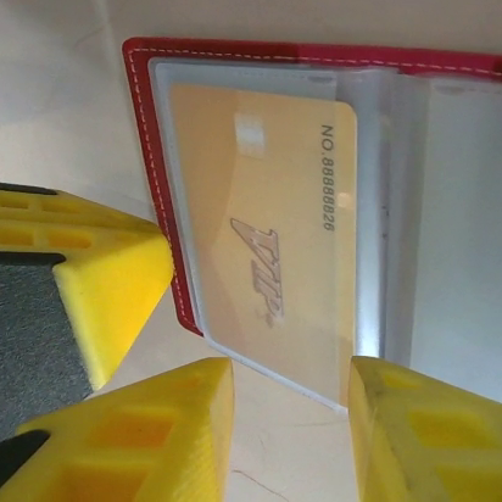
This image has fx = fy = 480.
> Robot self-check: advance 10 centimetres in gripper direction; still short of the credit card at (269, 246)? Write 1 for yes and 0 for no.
0
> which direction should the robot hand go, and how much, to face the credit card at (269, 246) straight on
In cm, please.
0.6 centimetres left, then 0.5 centimetres up
